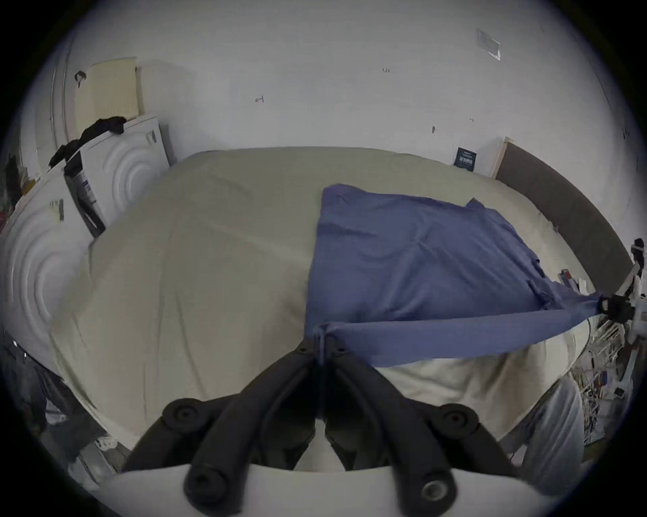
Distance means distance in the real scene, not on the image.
The segment joining the spot at pixel (325, 139) and the spot at pixel (480, 244) has a length of 939 mm.
The segment joining the spot at pixel (231, 385) and the spot at pixel (264, 164) has a length of 686 mm.
The segment joining the spot at pixel (437, 277) and the spot at pixel (298, 232) has a length of 251 mm.
The camera is separated from the spot at pixel (325, 139) by 919 mm.
The camera depth at the spot at pixel (264, 164) is 630 mm.
Between the spot at pixel (413, 308) and the spot at pixel (231, 385), the one lying at greater depth is the spot at pixel (413, 308).
Looking through the camera, the spot at pixel (480, 244) is about 289 mm away.
Out of the spot at pixel (437, 277) and the spot at pixel (298, 232), the one further from the camera is the spot at pixel (298, 232).
